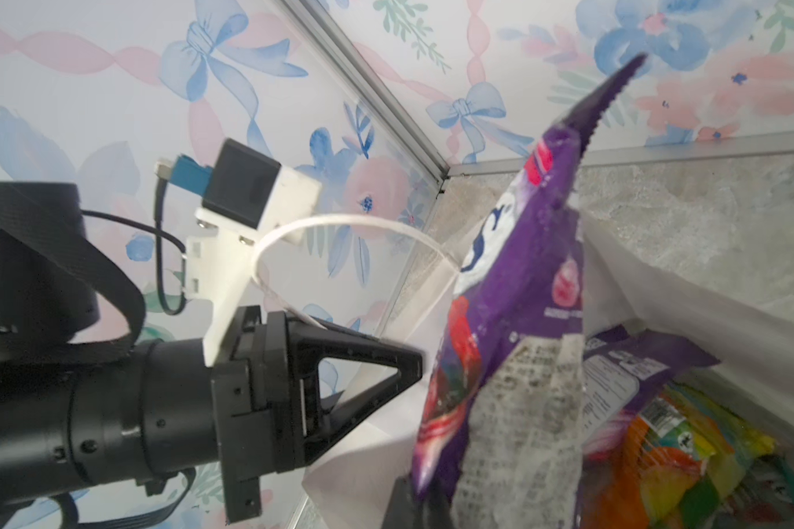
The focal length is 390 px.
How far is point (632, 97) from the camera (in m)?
0.450
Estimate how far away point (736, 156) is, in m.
0.418
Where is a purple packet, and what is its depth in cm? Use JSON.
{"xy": [504, 344], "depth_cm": 8.9}
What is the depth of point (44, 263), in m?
0.152
